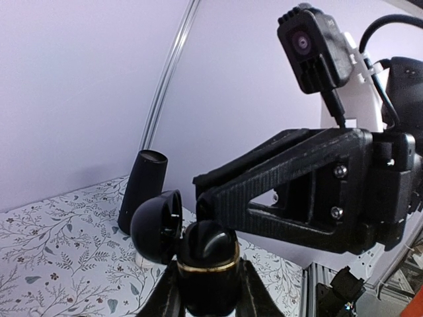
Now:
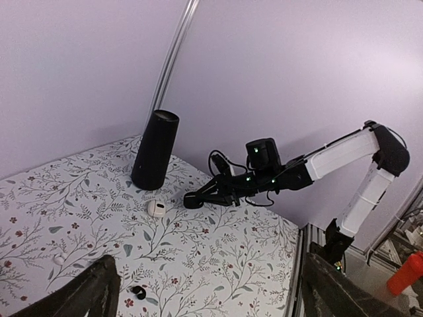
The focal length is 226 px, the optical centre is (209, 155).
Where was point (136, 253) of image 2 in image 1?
[122, 309]
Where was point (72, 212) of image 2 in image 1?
[51, 261]
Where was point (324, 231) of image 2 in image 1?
[330, 269]
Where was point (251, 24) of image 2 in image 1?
[243, 55]
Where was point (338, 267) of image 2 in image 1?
[347, 307]
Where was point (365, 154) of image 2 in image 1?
hidden
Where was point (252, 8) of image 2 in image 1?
[244, 38]
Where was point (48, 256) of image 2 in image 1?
[23, 309]
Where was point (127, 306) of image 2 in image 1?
out of view
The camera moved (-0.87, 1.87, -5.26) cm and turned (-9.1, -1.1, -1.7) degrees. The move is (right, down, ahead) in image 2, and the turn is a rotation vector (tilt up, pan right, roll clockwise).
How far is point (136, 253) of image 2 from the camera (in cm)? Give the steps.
In image 1: (122, 309)
Lens distortion: too large to triangulate
Estimated depth ≈ 41.3 cm
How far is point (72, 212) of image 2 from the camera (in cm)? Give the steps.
In image 1: (51, 261)
Lens distortion: too large to triangulate
Estimated depth ≈ 42.8 cm
